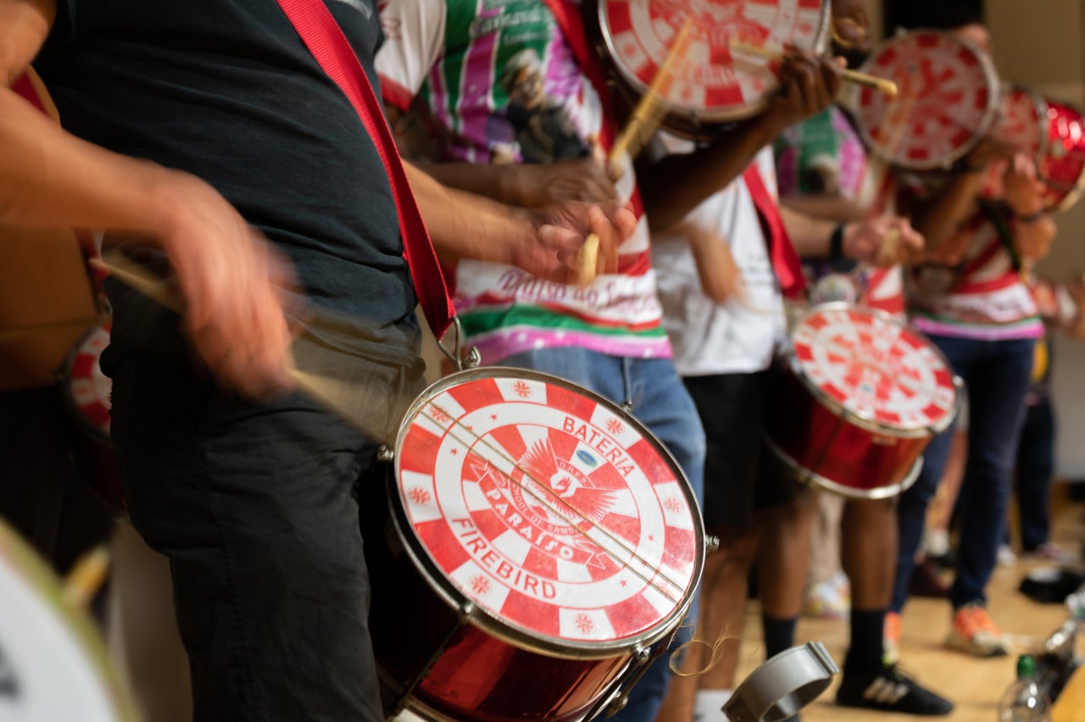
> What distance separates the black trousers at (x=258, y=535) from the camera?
Roughly 1907 millimetres
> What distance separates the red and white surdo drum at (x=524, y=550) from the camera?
Roughly 2056 millimetres
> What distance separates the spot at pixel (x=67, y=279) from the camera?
Roughly 2775 millimetres
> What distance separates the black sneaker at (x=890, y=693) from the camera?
Roughly 3459 millimetres
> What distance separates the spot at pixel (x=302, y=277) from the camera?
Roughly 1976 millimetres
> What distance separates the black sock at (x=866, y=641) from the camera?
Roughly 3504 millimetres
